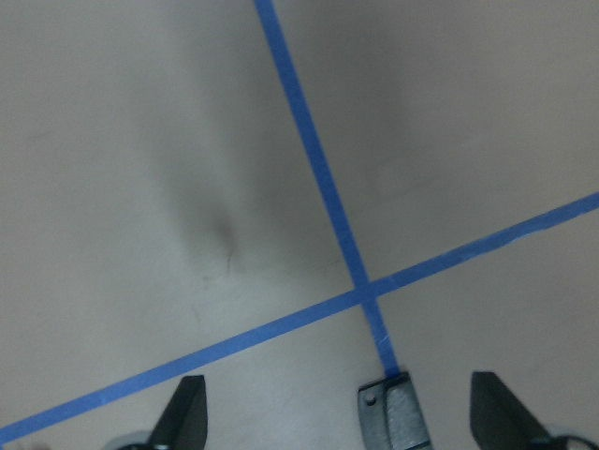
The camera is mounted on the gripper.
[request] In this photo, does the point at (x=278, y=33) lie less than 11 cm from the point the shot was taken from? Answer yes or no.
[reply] No
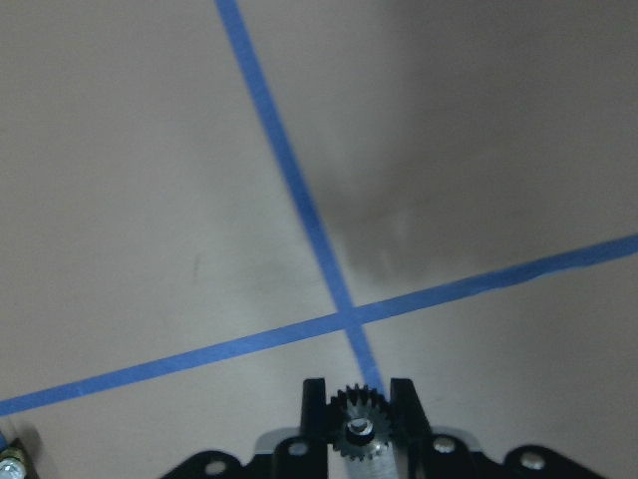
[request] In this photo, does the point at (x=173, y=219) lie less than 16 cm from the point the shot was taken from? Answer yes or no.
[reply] No
